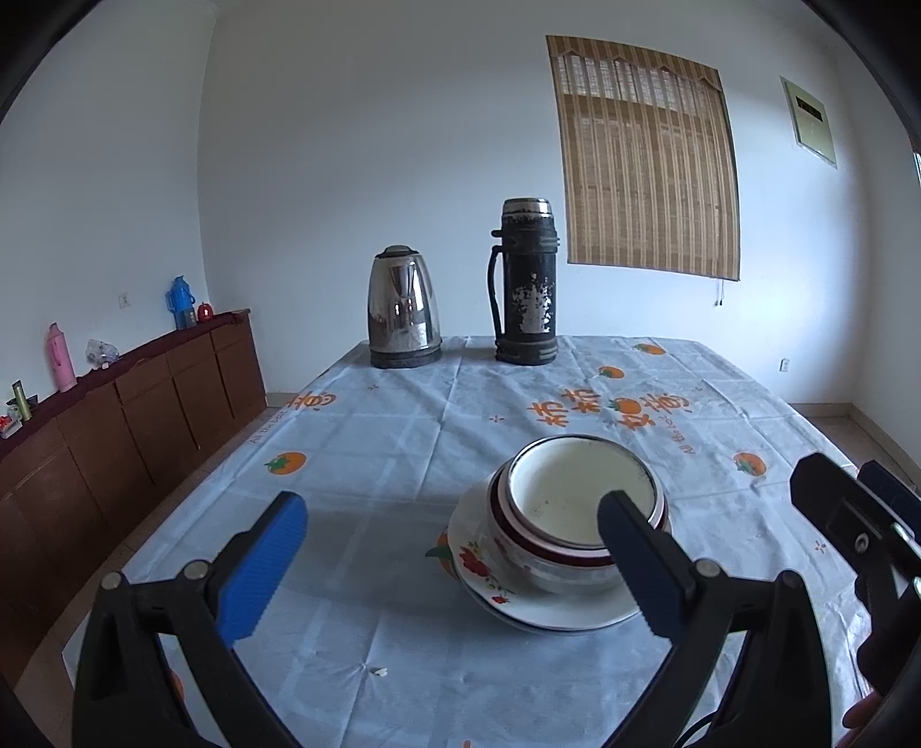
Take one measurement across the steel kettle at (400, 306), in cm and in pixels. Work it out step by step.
Actual span ≈ 14.5 cm
Edge pixels: (367, 309), (435, 303)
Span in pixels = √((435 − 367)² + (309 − 303)²) = 68 px
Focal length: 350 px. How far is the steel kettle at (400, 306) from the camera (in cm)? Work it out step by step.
Depth = focal length × actual span ÷ span in pixels = 350 × 14.5 ÷ 68 = 74.6 cm
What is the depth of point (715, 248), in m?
1.555
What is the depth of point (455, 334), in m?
2.043
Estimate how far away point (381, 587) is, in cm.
25.0
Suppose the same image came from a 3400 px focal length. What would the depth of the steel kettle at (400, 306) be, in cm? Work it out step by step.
Depth = focal length × actual span ÷ span in pixels = 3400 × 14.5 ÷ 68 = 725.0 cm
